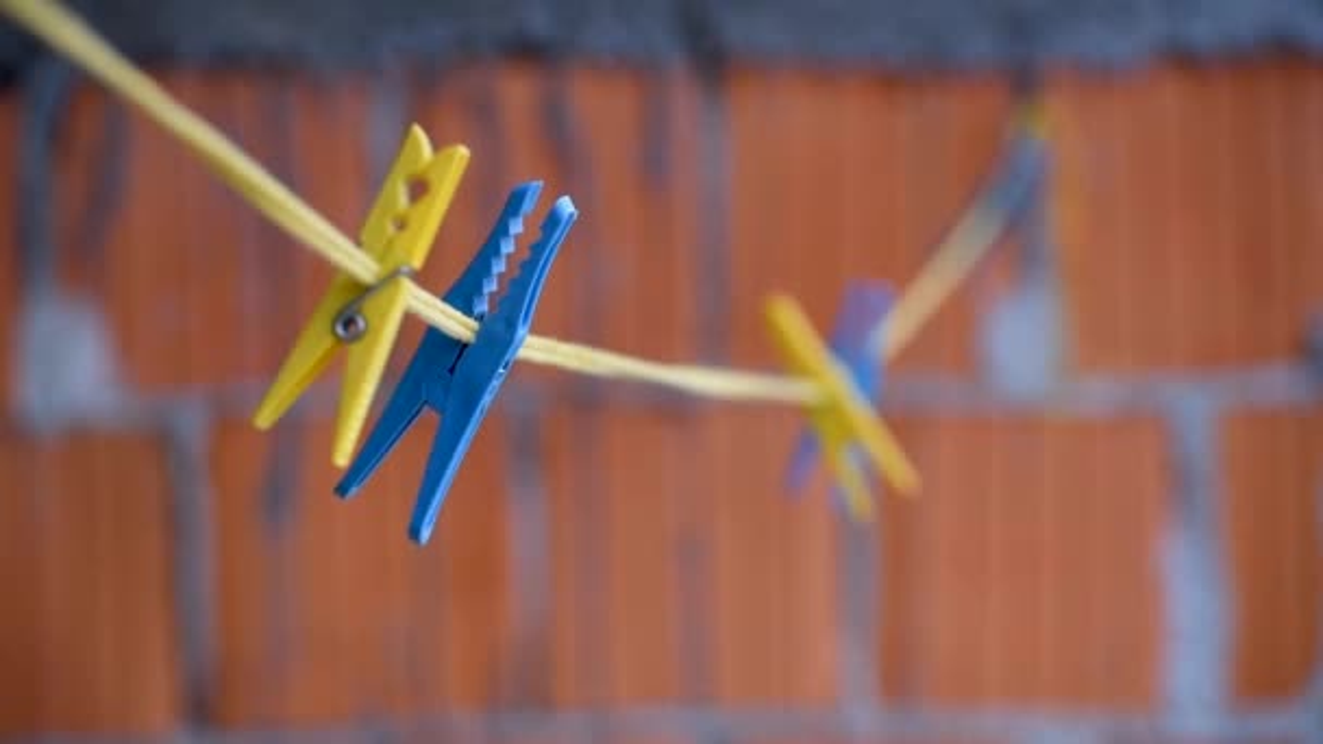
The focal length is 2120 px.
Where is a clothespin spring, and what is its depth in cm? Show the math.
Location: (353, 310)
Endpoints: (336, 338), (403, 266)
Span in pixels = √((403 - 336)² + (338 - 266)²) = 98 px
Actual span ≈ 2.0 cm
Depth = focal length × actual span / span in pixels = 2120 × 2.0 / 98 = 43.3 cm
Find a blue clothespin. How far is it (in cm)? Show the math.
Location: (466, 364)
Endpoints: (410, 534), (540, 186)
Span in pixels = √((540 - 410)² + (534 - 186)²) = 371 px
Actual span ≈ 7.4 cm
Depth = focal length × actual span / span in pixels = 2120 × 7.4 / 371 = 42.3 cm
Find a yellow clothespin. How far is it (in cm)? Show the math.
Location: (379, 299)
Endpoints: (270, 425), (449, 146)
Span in pixels = √((449 - 270)² + (425 - 146)²) = 331 px
Actual span ≈ 6.6 cm
Depth = focal length × actual span / span in pixels = 2120 × 6.6 / 331 = 42.3 cm
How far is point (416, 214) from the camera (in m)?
0.423
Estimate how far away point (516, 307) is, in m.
0.421
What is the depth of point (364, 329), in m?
0.420
